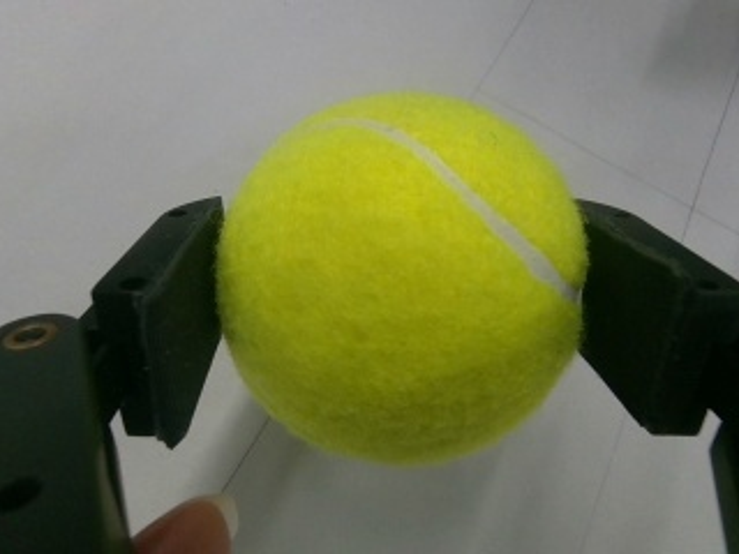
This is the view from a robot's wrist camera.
What's the camera depth reading for the point at (257,308)? I need it in centimetres.
8.7 cm

I want to know how far the point at (622,130) is from the camera. I need it in centimetres.
20.1 cm

Which is farther away in this picture, the tennis ball at (398,278) or the point at (15,160)?
the point at (15,160)

